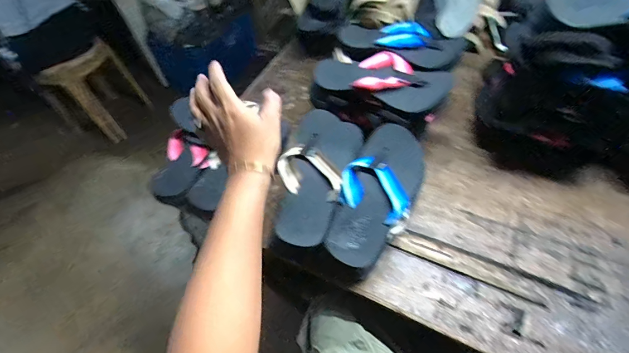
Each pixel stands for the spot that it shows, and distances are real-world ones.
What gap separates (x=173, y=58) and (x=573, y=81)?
1.823 m

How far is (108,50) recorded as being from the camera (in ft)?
5.003

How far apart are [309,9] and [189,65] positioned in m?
1.264

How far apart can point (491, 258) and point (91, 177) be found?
5.141 feet

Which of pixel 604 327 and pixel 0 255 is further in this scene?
pixel 0 255

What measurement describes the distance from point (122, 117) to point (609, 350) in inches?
75.64

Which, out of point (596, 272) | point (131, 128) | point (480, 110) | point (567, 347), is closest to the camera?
point (567, 347)

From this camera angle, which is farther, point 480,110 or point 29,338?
point 29,338

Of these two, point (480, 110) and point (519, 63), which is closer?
point (519, 63)

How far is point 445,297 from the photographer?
0.491 metres

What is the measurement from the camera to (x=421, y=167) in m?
0.531

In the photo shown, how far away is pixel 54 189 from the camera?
1.384 metres

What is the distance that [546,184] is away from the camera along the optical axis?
0.584 meters

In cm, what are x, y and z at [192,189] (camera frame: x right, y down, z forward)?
(-22.9, 2.4, 60.5)

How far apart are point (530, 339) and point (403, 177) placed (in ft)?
0.948

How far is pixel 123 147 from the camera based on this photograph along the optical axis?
1677 mm

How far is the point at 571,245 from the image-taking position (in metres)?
0.520

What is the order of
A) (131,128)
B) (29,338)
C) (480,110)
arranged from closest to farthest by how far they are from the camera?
(480,110)
(29,338)
(131,128)

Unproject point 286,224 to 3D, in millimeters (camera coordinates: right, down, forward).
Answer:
(-40, 70, 466)

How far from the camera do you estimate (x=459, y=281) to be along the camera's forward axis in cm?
50.3

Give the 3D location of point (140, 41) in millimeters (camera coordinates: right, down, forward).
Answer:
(-927, -719, 1709)

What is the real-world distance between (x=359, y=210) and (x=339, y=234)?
4.6 cm

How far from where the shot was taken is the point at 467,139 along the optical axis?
0.664 metres
